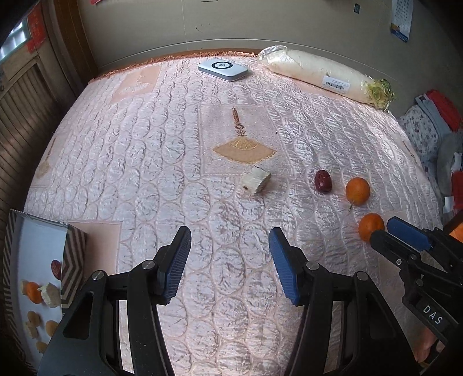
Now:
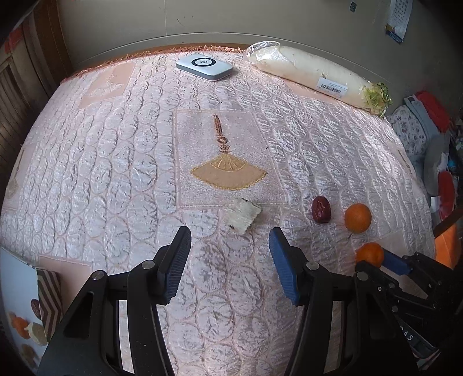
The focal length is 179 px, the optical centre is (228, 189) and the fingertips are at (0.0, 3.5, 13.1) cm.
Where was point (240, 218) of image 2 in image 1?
[252, 179]
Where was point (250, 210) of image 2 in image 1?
[260, 173]
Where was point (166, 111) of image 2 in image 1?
[192, 105]
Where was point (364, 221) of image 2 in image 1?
[363, 191]
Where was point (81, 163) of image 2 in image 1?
[117, 144]
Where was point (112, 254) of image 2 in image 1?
[142, 212]
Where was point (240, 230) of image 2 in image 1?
[252, 189]
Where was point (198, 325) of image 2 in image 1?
[212, 276]
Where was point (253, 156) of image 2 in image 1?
[265, 139]
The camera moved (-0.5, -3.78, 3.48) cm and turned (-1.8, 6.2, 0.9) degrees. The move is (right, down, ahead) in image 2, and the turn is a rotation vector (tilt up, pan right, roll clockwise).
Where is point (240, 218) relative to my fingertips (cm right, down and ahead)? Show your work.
In image 1: (252, 179)
Lens distortion: small
Corrected for the turn = (252, 179) rotated by (1.8, -6.2, -0.9) degrees = (232, 173)
Shift in y = 173 - 218 = -45 px
Pixels from centre = 173 - 189 = -16 px
Depth = (focal length · move down - pixels from centre · move ahead) / shift = (179 · (-3.78) - (-16) · 3.48) / (-45) = (-676.62 - (-55.68)) / (-45) = -620.94 / (-45) = 13.8 cm
Right of the camera = (x - centre x) · depth / focal length = (240 - 228) · 13.8 / 179 = 0.9 cm
Down from the camera = (y - centre y) · depth / focal length = (218 - 189) · 13.8 / 179 = 2.2 cm
From the fingertips = (right, down, depth) - fingertips = (0.9, 2.2, 13.8) - (0.0, 3.5, 13.1) = (0.9, -1.3, 0.7) cm
If I closed now, would that point be between the fingertips? maybe
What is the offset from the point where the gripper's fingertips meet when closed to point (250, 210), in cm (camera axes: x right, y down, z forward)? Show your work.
In image 1: (260, 173)
Lens distortion: small
Corrected for the turn = (260, 173) rotated by (1.8, -6.2, -0.9) degrees = (240, 167)
Shift in y = 167 - 210 = -43 px
Pixels from centre = 167 - 189 = -22 px
Depth = (focal length · move down - pixels from centre · move ahead) / shift = (179 · (-3.78) - (-22) · 3.48) / (-43) = (-676.62 - (-76.56)) / (-43) = -600.06 / (-43) = 14.0 cm
Right of the camera = (x - centre x) · depth / focal length = (250 - 228) · 14.0 / 179 = 1.7 cm
Down from the camera = (y - centre y) · depth / focal length = (210 - 189) · 14.0 / 179 = 1.6 cm
From the fingertips = (right, down, depth) - fingertips = (1.7, 1.6, 14.0) - (0.0, 3.5, 13.1) = (1.7, -1.9, 0.9) cm
If I closed now, would that point be between the fingertips? maybe
